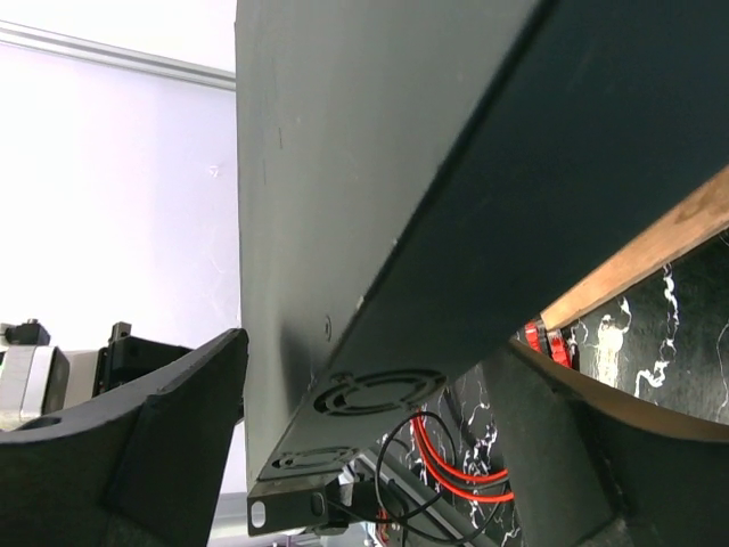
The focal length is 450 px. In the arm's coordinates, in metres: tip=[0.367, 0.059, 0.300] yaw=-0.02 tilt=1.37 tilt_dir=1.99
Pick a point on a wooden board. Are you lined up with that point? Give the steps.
Wooden board: at (699, 217)
Spot straight below the gripper: (363, 336)
Error right in the picture ≈ -0.031 m, after correcting for the viewing angle (in raw pixels, the point is right of the landing spot)
Error up in the picture ≈ 0.095 m
Picture right, in the arm's axes = (cos(yaw), sin(yaw)) = (cos(-0.02), sin(-0.02)) = (1.000, -0.020)
Picture up, in the arm's axes = (-sin(yaw), cos(yaw)) = (0.020, 1.000)
Move = error right * picture right + error up * picture up = -0.031 * (1.000, -0.020) + 0.095 * (0.020, 1.000) = (-0.029, 0.096) m
Target = tip + move = (0.367, 0.059) + (-0.029, 0.096) = (0.338, 0.155) m
Distance to move = sqrt((-0.029)^2 + 0.096^2) = 0.100 m
Lined up (within 0.02 m)? 0.100 >= 0.02, so no
